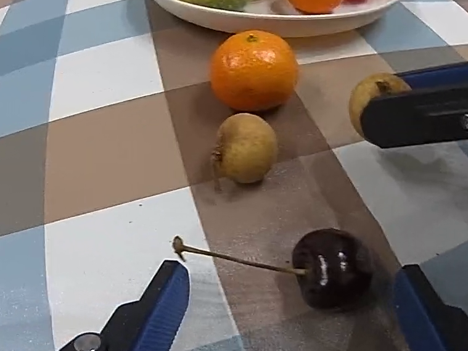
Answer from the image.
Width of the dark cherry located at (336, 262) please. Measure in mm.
24 millimeters
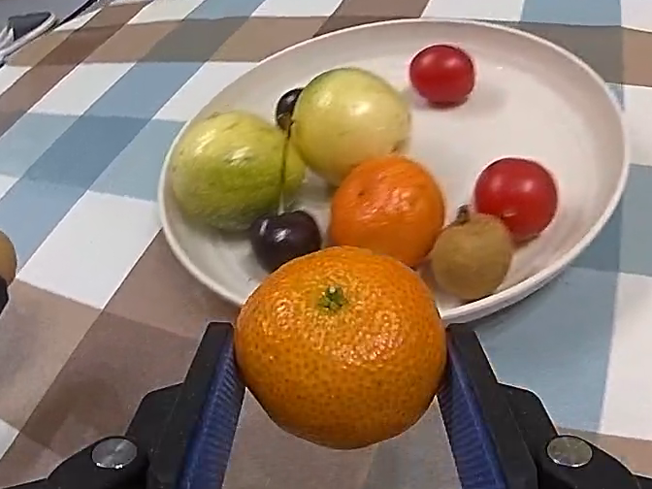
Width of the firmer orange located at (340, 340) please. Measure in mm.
38 millimeters
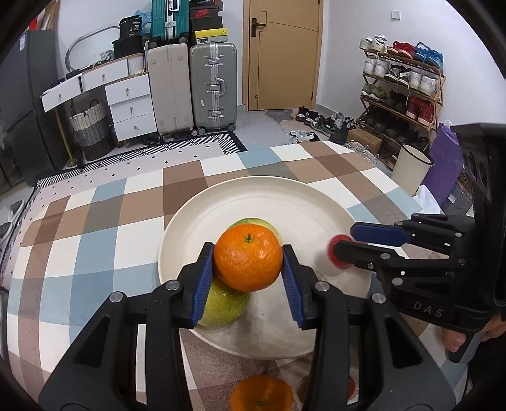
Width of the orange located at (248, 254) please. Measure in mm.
38 millimeters
